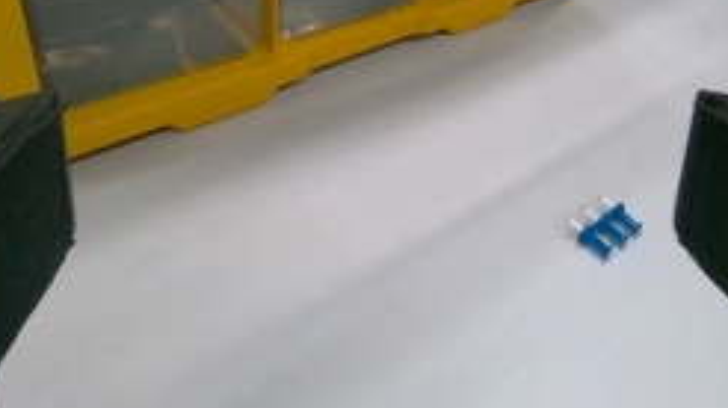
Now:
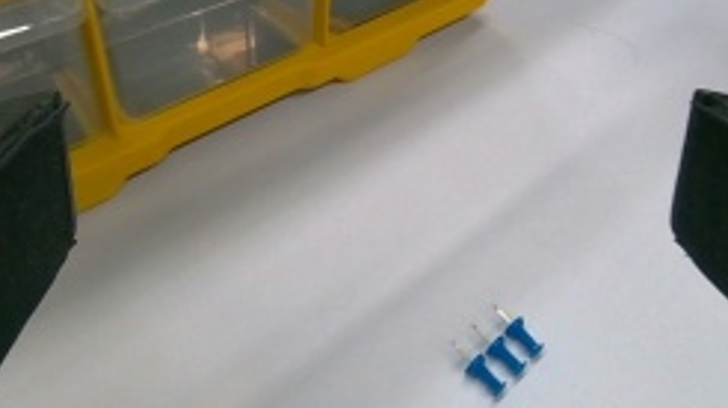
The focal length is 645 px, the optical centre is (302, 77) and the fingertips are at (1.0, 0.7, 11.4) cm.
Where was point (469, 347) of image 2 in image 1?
[580, 222]
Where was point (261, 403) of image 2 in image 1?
[408, 250]
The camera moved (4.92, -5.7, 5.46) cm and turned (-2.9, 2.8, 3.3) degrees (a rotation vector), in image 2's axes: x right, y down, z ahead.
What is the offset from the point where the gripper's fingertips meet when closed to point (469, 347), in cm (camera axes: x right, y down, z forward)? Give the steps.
In image 1: (580, 222)
Lens distortion: small
With the camera's turn undone = (580, 222) rotated by (2.9, -2.8, -3.3) degrees = (548, 171)
Parallax in y = 171 − 347 = -176 px
Pixels from centre = 171 − 77 = 94 px
Depth = (focal length × move down − pixels from centre × move ahead) ÷ parallax = (645 × (-5.7) − 94 × 5.46) ÷ (-176) = (-3676.5 − 513.24) ÷ (-176) = -4189.74 ÷ (-176) = 23.8 cm
Right of the camera = (x − centre x) × depth ÷ focal length = (469 − 302) × 23.8 ÷ 645 = 6.2 cm
Down from the camera = (y − centre y) × depth ÷ focal length = (347 − 77) × 23.8 ÷ 645 = 10.0 cm
Offset = (right, down, depth) − fingertips = (6.2, 10.0, 23.8) − (1.0, 0.7, 11.4) = (5.2, 9.3, 12.4) cm
Would closing now pinch that exact spot? no
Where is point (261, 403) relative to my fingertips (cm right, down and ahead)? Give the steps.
In image 1: (408, 250)
Lens distortion: small
With the camera's turn undone = (408, 250) rotated by (2.9, -2.8, -3.3) degrees = (383, 209)
Parallax in y = 209 − 403 = -194 px
Pixels from centre = 209 − 77 = 132 px
Depth = (focal length × move down − pixels from centre × move ahead) ÷ parallax = (645 × (-5.7) − 132 × 5.46) ÷ (-194) = (-3676.5 − 720.72) ÷ (-194) = -4397.22 ÷ (-194) = 22.7 cm
Right of the camera = (x − centre x) × depth ÷ focal length = (261 − 302) × 22.7 ÷ 645 = -1.4 cm
Down from the camera = (y − centre y) × depth ÷ focal length = (403 − 77) × 22.7 ÷ 645 = 11.5 cm
Offset = (right, down, depth) − fingertips = (-1.4, 11.5, 22.7) − (1.0, 0.7, 11.4) = (-2.4, 10.8, 11.3) cm
Would closing now pinch that exact spot? no
